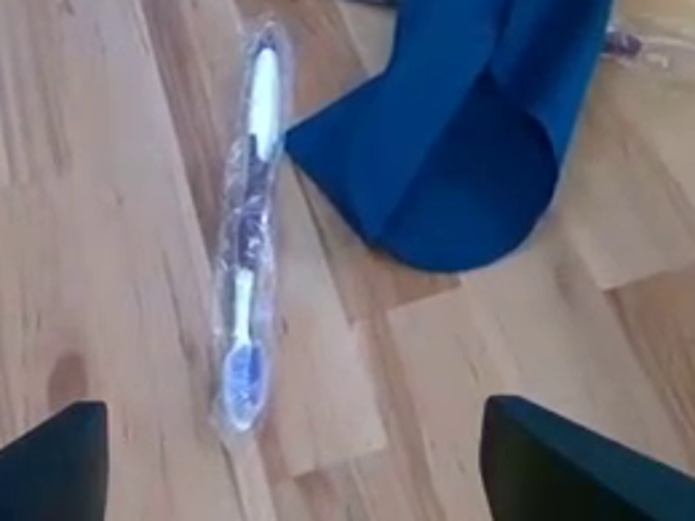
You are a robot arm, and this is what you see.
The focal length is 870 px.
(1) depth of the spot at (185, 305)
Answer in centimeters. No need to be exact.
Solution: 34 centimetres.
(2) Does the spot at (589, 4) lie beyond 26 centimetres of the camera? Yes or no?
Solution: Yes.
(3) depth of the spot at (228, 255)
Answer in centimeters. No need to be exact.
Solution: 34 centimetres.
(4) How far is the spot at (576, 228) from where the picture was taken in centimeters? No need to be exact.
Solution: 34 centimetres.
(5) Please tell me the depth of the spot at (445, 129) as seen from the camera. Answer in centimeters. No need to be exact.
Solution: 34 centimetres.
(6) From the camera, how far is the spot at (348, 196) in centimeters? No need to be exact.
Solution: 34 centimetres.
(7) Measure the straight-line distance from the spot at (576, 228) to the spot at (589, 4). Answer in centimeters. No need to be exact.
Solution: 9 centimetres.
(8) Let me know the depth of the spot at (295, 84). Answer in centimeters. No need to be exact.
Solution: 39 centimetres.
